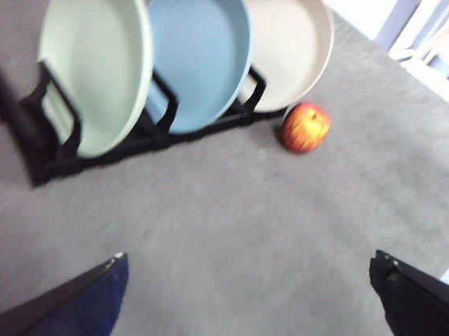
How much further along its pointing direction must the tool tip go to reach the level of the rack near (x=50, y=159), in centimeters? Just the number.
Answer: 26.5
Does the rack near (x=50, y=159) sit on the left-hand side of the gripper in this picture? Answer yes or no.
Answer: Yes.
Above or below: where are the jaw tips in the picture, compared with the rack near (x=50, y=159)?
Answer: Below.
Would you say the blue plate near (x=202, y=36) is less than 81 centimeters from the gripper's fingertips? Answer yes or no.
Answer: Yes.
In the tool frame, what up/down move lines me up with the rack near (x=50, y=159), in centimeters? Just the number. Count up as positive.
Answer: -3.3
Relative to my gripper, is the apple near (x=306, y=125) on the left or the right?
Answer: right
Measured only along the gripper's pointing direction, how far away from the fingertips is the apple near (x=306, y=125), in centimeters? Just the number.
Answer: 41.8
